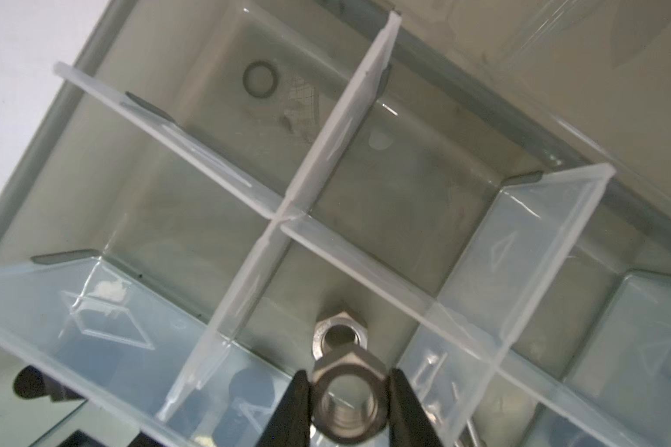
Operator: Across and up/down, how far is the thin screw at (x=476, y=443) from where the TCP is pointing? Report lengths in mm. Number only. Use signs: + is left and down.
Robot: (-61, 64)
Operator: Still short of the thin screw at (x=476, y=443) after the jaws advance 40 mm straight ahead?
Robot: No.
